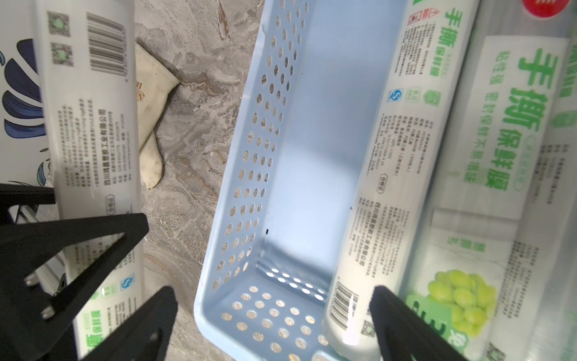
<question>Which is the more faraway one, the point at (210, 354) or the basket seen at (260, 136)?</question>
<answer>point at (210, 354)</answer>
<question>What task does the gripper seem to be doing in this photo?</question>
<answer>Moving packaged rolls</answer>
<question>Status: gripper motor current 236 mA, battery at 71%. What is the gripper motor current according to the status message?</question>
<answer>The gripper motor current is 236 mA.</answer>
<question>How much farther into the scene does the point at (186, 316) lie than the point at (110, 271) in centimeters? Just the number.</question>
<answer>14.2</answer>
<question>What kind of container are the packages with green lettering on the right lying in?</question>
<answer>Basket</answer>
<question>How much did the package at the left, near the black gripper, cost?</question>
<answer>Unknown</answer>
